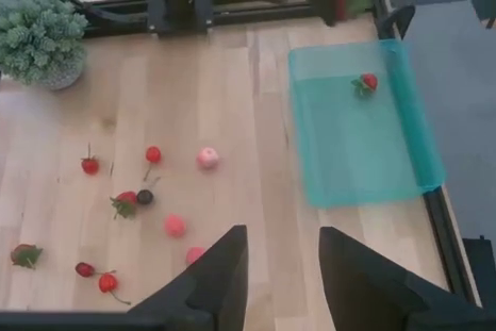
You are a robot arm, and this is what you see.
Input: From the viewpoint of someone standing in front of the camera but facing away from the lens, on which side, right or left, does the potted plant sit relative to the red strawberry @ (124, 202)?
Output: left
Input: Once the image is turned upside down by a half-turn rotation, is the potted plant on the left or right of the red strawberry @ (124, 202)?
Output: right
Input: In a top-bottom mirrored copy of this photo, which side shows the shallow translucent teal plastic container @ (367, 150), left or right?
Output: right
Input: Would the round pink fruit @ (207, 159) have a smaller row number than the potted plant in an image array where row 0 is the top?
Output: no
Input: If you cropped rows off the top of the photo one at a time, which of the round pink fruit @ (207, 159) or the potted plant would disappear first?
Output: the potted plant
